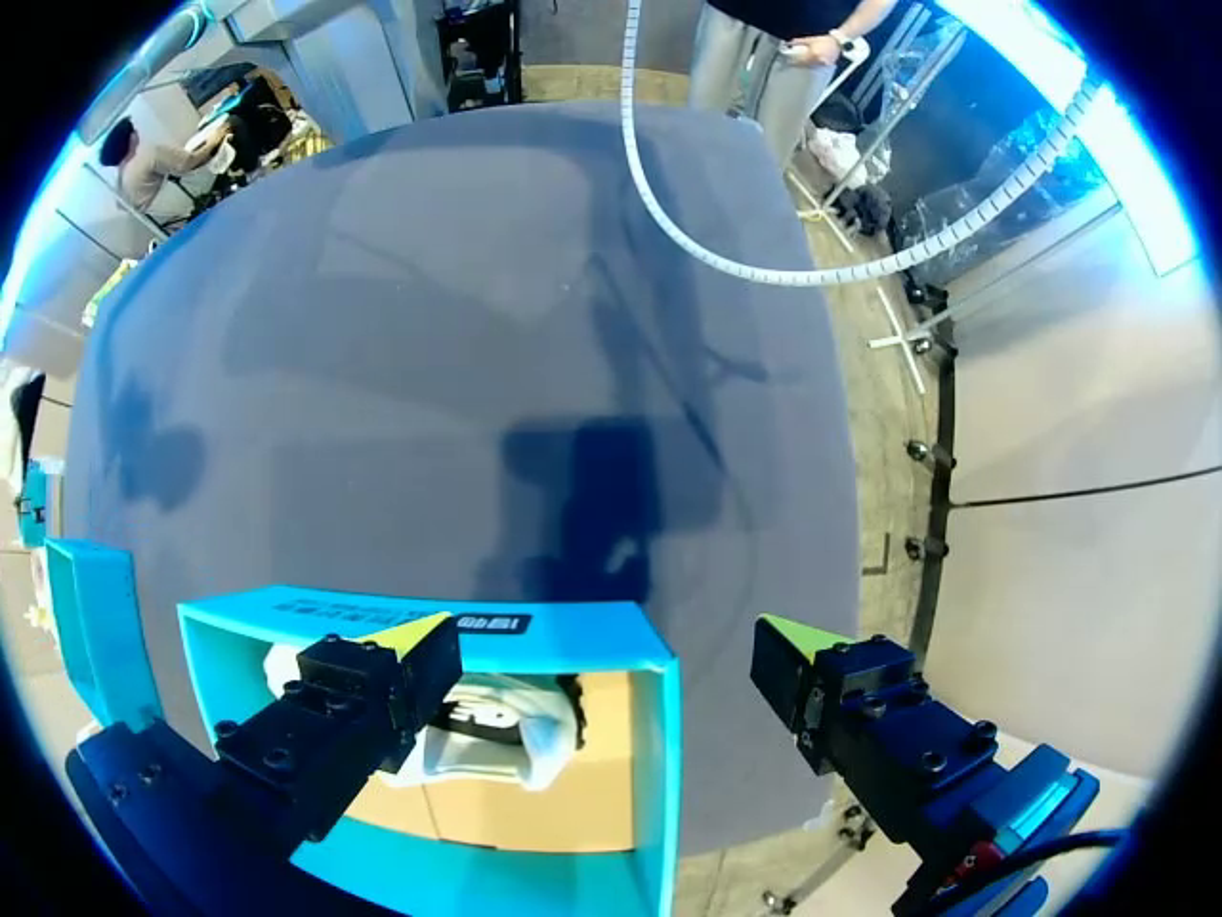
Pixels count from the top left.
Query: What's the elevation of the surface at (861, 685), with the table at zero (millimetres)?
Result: 278
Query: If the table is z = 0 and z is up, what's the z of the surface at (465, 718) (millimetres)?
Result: 51
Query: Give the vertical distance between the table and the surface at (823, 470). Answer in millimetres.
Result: 0
